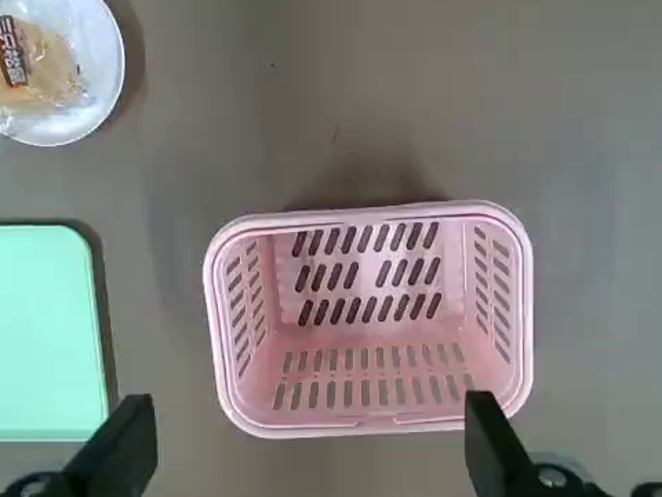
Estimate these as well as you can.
Prompt: How broad is the pink basket near (359, 322)?
A) 0.272 m
B) 0.177 m
Response: A

Prompt: The pink basket near (359, 322) is how far from the camera?
A) 0.436 m
B) 0.613 m
C) 0.310 m
D) 0.220 m
Response: B

